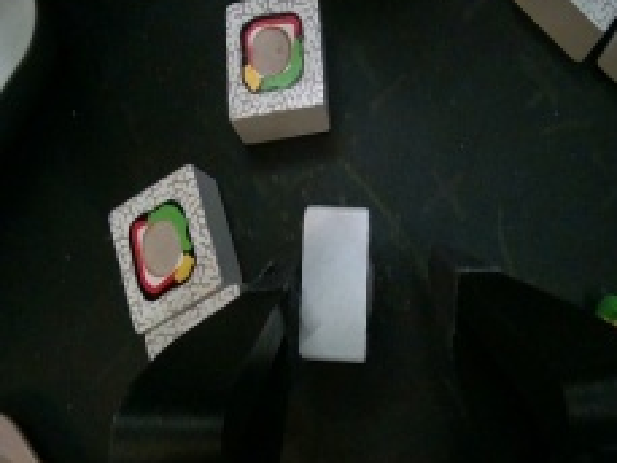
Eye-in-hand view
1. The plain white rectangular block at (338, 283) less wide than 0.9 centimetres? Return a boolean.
False
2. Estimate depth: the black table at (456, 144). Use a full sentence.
The black table at (456, 144) appears at a camera distance of 17.2 centimetres.
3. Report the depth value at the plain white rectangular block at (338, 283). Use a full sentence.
The camera is separated from the plain white rectangular block at (338, 283) by 13.3 centimetres.
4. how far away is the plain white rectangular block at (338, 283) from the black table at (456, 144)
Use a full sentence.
The plain white rectangular block at (338, 283) lies at a distance from the black table at (456, 144) of about 7.3 centimetres.
